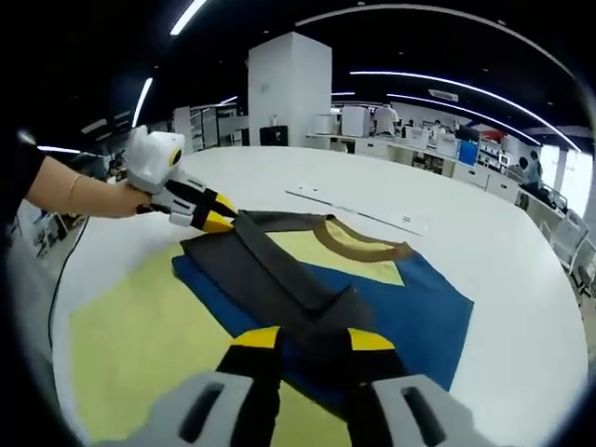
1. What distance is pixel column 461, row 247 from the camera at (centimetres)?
around 24.0 cm
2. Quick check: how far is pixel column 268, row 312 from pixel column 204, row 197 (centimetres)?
around 19.9 cm
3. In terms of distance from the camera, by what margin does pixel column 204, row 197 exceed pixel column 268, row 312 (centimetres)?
around 10.1 cm
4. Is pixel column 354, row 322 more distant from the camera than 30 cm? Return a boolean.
false
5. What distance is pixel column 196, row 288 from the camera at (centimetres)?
around 17.7 cm
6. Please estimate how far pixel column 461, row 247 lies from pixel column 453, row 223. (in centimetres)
around 8.5 cm
